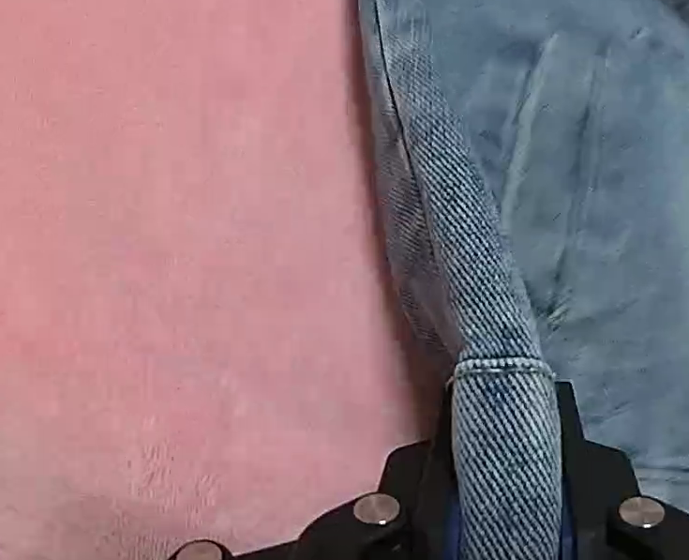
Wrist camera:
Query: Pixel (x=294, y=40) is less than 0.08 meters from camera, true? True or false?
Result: False
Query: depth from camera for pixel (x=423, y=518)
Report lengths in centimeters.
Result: Its depth is about 7.5 centimeters.
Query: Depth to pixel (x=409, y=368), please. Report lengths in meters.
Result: Looks like 0.133 meters.
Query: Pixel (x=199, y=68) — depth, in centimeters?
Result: Roughly 17.3 centimeters.
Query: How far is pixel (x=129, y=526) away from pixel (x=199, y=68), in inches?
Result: It comes to 5.2 inches.
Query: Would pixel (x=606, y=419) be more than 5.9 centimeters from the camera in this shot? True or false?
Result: True
